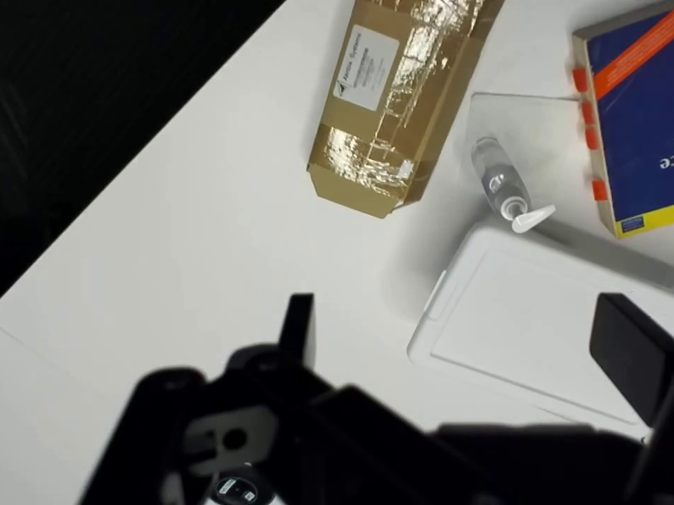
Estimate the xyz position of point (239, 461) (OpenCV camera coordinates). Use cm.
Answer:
(-2.2, 4.7, 11.8)

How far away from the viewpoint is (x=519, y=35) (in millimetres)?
558

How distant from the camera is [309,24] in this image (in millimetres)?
576

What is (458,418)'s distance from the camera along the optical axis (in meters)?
0.828

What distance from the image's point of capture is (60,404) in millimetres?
915

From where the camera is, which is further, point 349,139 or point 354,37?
point 349,139

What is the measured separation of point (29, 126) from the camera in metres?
1.496

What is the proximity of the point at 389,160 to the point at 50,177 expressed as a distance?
134.9 centimetres

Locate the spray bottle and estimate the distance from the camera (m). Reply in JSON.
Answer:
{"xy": [504, 184], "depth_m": 0.524}

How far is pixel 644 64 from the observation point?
0.521m

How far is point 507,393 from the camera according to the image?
629mm

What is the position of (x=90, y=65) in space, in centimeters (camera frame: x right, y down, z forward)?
(-65.4, -49.9, 139.9)

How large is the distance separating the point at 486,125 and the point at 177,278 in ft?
1.566

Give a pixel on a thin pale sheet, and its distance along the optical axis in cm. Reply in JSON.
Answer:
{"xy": [547, 134], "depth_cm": 60.3}

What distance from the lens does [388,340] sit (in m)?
0.771

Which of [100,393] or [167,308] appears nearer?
[167,308]

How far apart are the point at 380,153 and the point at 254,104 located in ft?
0.557

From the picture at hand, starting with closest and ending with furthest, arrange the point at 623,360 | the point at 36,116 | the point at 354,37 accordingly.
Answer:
the point at 623,360 < the point at 354,37 < the point at 36,116

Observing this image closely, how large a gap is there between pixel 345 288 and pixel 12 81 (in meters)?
1.255
